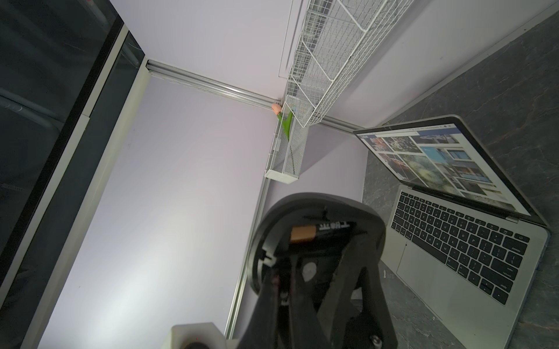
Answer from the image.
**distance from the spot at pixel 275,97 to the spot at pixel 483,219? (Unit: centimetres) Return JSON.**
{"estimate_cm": 69.4}

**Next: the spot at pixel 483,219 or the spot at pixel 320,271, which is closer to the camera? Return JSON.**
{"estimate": "spot at pixel 320,271"}

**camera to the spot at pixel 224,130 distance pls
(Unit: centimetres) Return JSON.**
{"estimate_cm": 81.8}

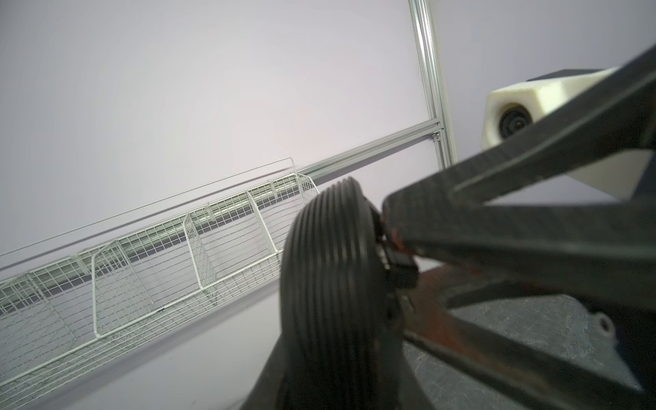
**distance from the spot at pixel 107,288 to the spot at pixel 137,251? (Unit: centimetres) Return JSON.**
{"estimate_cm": 7.3}

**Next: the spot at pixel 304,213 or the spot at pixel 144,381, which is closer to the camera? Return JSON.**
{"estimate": "spot at pixel 304,213"}

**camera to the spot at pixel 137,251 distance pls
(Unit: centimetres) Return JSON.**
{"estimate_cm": 41.1}

